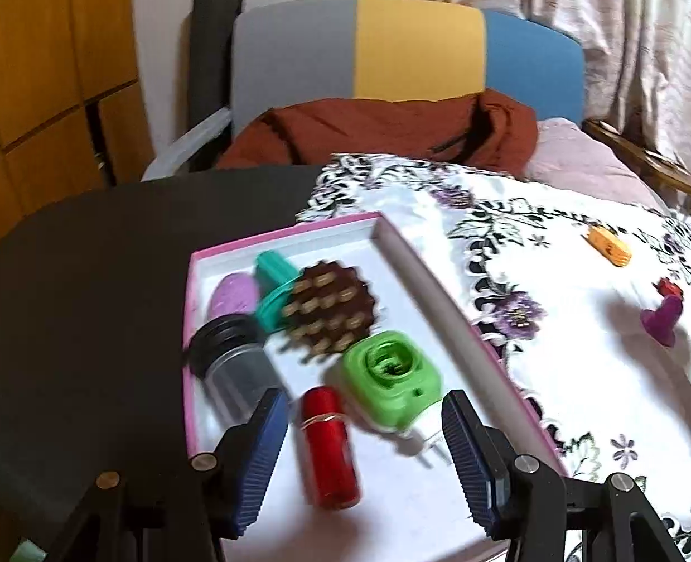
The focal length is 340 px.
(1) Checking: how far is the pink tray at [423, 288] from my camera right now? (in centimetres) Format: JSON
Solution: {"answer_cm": 28.0}
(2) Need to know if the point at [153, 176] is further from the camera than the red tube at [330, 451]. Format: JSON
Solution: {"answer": true}
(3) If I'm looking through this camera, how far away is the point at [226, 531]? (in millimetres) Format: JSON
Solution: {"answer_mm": 58}
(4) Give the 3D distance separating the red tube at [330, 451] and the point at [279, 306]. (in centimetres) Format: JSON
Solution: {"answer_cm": 11.1}
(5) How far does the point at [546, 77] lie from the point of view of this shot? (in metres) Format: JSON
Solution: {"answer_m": 0.811}
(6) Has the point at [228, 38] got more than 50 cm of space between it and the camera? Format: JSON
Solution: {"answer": true}
